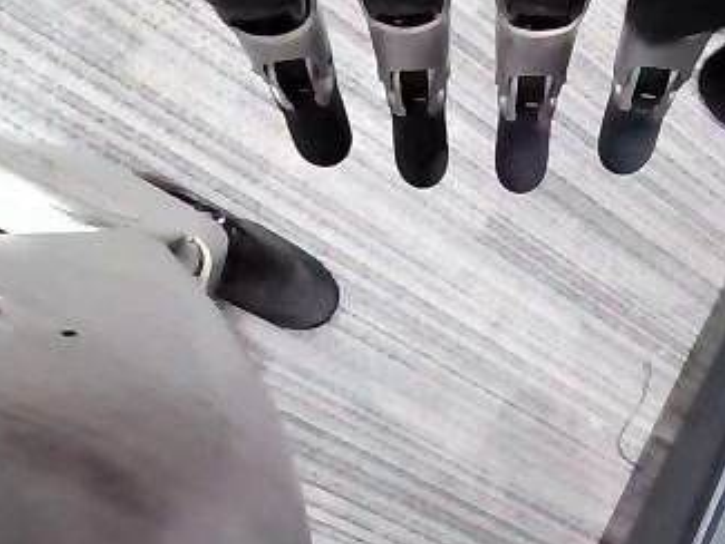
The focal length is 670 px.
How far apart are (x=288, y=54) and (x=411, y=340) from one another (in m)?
0.464

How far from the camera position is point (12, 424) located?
102mm

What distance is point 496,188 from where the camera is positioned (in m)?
0.599

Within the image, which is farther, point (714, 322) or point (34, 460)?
point (714, 322)

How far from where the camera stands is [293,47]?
0.444 ft

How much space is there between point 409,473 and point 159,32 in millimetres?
400

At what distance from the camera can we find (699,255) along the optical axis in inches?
24.59

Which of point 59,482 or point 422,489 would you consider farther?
point 422,489

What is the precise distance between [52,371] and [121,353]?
0.025 metres

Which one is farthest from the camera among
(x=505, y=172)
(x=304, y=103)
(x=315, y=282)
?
(x=315, y=282)

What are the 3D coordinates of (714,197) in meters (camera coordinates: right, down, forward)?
(0.347, -0.076, 0.631)

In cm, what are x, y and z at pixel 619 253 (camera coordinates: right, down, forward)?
(24.0, -1.9, 61.2)

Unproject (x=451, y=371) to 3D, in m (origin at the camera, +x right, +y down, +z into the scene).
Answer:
(0.079, 0.088, 0.594)

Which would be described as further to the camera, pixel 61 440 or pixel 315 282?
pixel 315 282

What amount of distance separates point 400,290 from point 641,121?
447mm

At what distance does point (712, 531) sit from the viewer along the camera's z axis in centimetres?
51.1

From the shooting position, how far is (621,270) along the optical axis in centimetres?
61.3

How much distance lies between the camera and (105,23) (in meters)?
0.571

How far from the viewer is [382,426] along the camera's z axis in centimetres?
58.2

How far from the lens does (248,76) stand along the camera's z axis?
22.78 inches

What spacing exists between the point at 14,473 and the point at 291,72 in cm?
8.8

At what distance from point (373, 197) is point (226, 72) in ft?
0.473

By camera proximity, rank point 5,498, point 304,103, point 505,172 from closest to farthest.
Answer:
point 5,498 → point 304,103 → point 505,172
